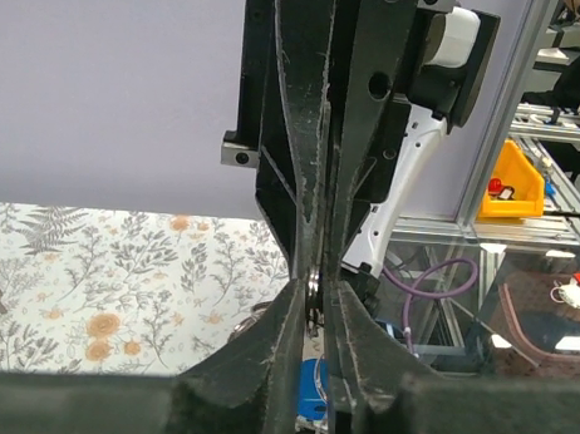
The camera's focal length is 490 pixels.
### Estimate, in the real 3D scene, the distance from point [72, 55] to point [19, 284]. Answer in metres.
0.333 m.

### If I'm looking through this camera, how far away is point [252, 78], in metres?
0.202 m.

### distance camera point [121, 266]
Answer in metres.
0.720 m.

### Estimate how far from the lens point [19, 284] is. Answer in metres.
0.679 m.

### How far does the camera sit from point [72, 55], in metres?
0.732 m.

### Estimate the distance between the camera and point [435, 144]. Answer in metres.
0.539 m.

### From where this photo was taken, how far away is point [343, 163], in metres?
0.165 m.

